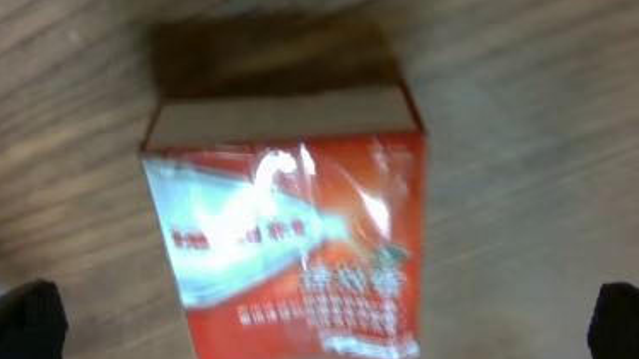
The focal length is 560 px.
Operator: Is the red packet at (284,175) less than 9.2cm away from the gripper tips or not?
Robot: yes
